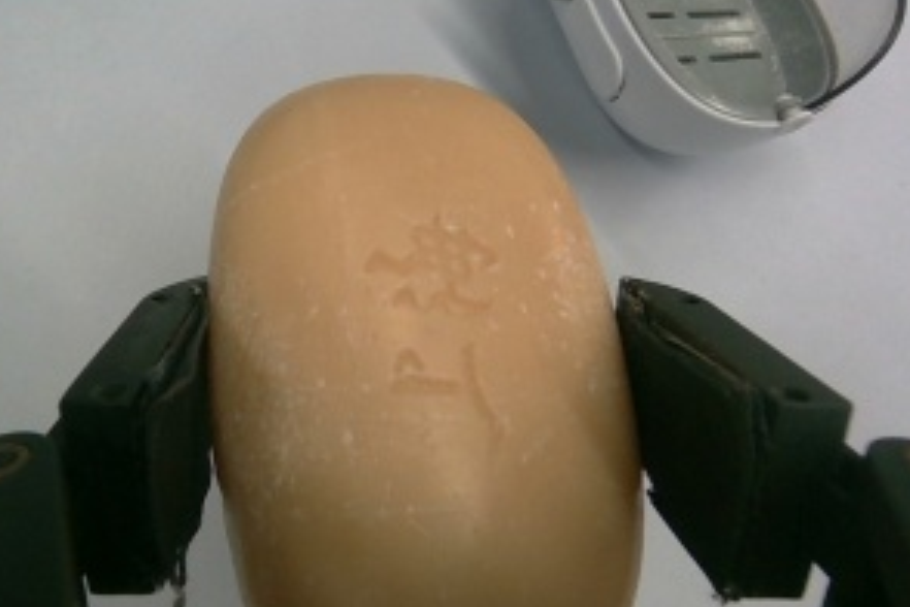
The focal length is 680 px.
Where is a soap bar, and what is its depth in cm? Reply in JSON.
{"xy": [422, 422], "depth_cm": 7.3}
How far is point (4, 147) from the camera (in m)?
0.211
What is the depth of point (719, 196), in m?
0.232
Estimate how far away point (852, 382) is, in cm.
21.9
